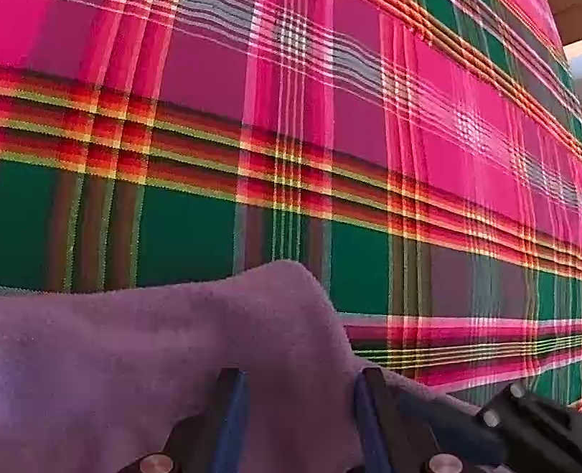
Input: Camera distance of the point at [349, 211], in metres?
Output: It's roughly 0.185 m from the lens.
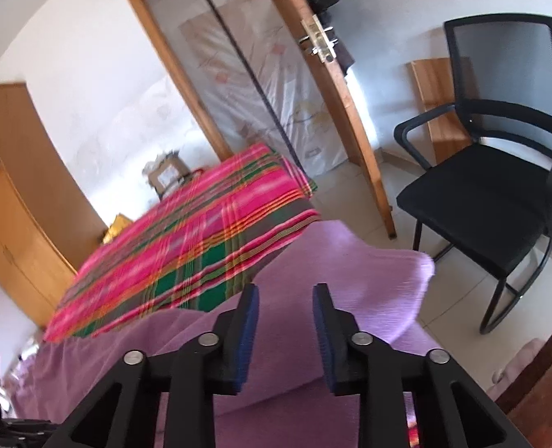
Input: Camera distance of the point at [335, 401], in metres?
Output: It's roughly 0.103 m from the lens.
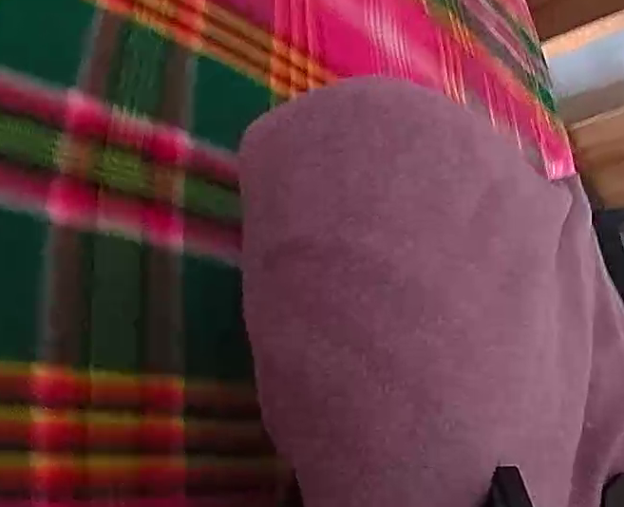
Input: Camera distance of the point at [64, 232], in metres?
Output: It's roughly 0.142 m from the lens.
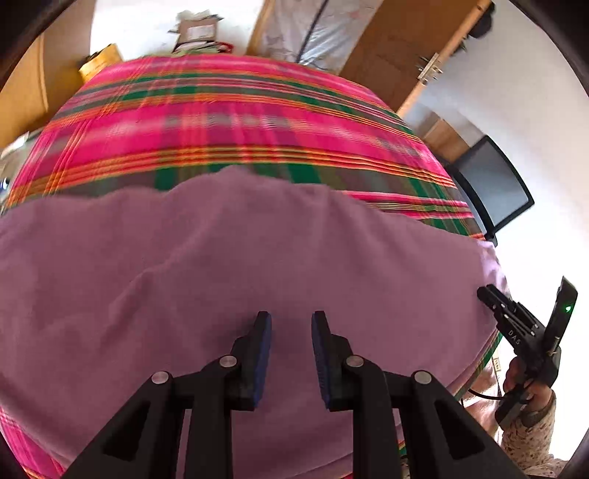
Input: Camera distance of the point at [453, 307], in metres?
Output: It's roughly 0.197 m from the lens.
